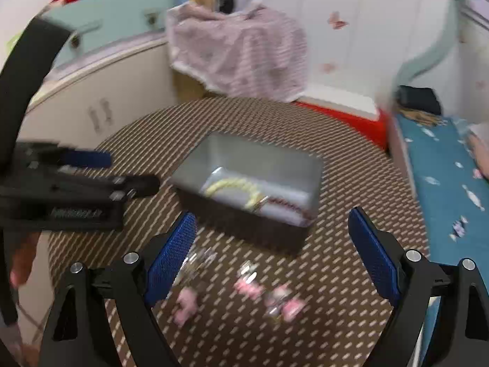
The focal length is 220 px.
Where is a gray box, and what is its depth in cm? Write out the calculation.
Location: (288, 174)
Opposite edges: (233, 235), (259, 142)
Span in pixels = √((259 - 233)² + (235 - 142)²) = 97 px
Physical span ≈ 11.0 cm
Distance = focal length × physical span / span in pixels = 220 × 11.0 / 97 = 24.9 cm
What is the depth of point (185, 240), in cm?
9.7
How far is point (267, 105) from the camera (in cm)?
48.3
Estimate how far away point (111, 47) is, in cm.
69.1
